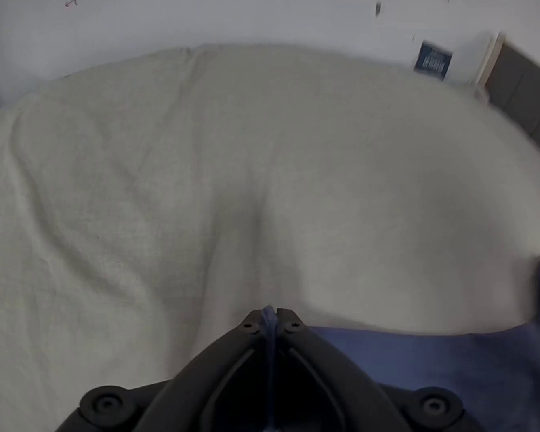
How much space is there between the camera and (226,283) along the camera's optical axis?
0.568 feet

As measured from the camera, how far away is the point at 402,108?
38.2cm

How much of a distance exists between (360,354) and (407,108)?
461mm

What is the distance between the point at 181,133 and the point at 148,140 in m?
0.045

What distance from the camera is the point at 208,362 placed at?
0.221 feet

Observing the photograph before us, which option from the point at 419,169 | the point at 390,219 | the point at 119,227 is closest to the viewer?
the point at 119,227

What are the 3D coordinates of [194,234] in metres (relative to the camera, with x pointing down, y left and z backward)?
(0.016, 0.066, -0.193)

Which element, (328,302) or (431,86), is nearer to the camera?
(328,302)

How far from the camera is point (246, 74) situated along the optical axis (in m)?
0.394

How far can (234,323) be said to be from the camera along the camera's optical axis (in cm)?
15.7

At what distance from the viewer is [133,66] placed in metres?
0.433

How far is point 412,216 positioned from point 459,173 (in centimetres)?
17.2

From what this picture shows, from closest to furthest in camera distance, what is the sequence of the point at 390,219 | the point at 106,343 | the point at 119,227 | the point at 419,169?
1. the point at 106,343
2. the point at 119,227
3. the point at 390,219
4. the point at 419,169

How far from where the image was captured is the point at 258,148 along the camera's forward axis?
0.861 feet

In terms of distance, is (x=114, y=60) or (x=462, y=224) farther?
(x=114, y=60)

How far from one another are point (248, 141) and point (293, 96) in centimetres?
14.9

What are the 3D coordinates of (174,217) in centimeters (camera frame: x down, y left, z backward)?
(0.1, 8.8, -20.1)

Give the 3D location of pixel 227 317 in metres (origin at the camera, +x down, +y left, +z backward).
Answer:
(0.076, 0.031, -0.159)

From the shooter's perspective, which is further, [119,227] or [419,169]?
[419,169]

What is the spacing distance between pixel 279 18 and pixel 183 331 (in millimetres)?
774

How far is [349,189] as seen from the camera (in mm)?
240

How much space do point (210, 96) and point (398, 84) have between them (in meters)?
0.476

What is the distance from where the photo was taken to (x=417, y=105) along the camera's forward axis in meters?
0.405
